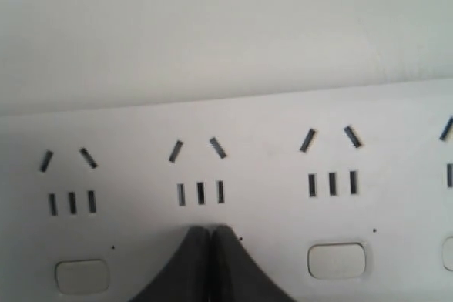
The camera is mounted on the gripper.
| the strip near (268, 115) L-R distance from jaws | 1.8 centimeters to the right |
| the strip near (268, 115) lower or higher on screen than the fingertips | higher |
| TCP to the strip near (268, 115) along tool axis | 1.3 centimeters |
